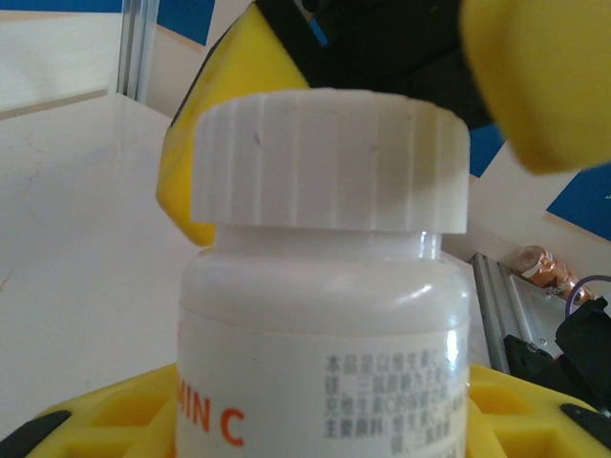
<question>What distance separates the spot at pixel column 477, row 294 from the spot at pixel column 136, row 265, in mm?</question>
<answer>The distance is about 500 millimetres.</answer>
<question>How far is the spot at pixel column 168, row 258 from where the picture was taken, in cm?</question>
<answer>Roughly 40.7 centimetres from the viewpoint.</answer>
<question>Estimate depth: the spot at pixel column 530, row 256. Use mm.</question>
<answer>The camera is 649 millimetres from the spot at pixel column 530, row 256.</answer>
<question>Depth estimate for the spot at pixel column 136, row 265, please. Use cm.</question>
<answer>38.2 centimetres or so.</answer>
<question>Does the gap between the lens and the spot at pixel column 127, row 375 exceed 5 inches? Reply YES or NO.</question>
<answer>YES</answer>
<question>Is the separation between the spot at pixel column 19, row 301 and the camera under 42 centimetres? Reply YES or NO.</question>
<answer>YES</answer>
